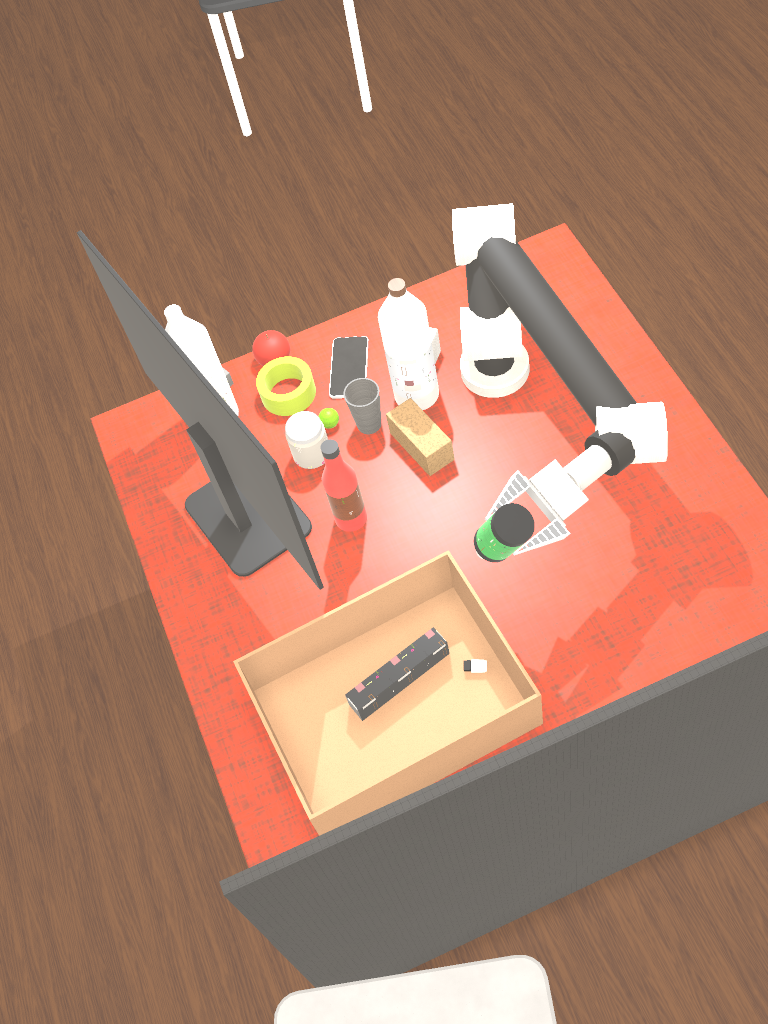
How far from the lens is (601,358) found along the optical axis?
2029 mm

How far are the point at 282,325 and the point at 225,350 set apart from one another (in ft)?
0.559

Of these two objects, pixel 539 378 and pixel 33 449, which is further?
pixel 33 449

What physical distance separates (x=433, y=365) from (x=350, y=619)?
1.742ft

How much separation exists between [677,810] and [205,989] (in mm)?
998

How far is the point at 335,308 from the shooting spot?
3.276 meters

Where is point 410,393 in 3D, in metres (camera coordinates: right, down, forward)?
(0.050, -0.224, 2.258)

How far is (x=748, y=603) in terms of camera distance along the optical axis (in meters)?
2.003

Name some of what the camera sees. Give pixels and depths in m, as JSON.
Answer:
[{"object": "phone", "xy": [347, 363], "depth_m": 2.381}, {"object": "bottle", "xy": [342, 489], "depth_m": 2.065}]

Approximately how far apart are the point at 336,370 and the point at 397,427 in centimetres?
23.3

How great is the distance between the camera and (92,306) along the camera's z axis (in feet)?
11.171

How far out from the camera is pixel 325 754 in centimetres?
196.1

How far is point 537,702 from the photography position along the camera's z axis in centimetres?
185.8

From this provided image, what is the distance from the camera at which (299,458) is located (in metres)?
2.239

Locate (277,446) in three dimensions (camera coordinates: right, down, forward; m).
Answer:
(-0.206, -0.127, 2.307)

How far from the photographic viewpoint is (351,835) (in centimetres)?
162.2

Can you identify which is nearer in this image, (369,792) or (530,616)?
(369,792)
